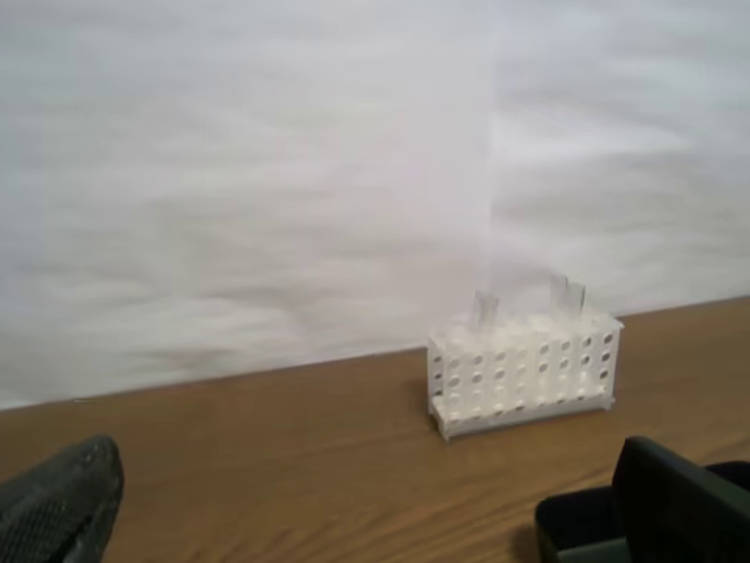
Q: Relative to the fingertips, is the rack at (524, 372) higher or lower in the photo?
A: The rack at (524, 372) is higher in the photo.
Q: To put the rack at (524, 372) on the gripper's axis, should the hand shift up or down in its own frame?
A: For pointing at the rack at (524, 372), the required vertical shift in the gripper's own frame is down.
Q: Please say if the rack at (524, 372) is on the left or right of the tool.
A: Compared with the jaws, the rack at (524, 372) is off to the right.
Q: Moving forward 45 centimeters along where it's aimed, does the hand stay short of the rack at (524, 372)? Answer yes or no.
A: No
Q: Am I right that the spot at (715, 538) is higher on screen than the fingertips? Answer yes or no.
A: No.
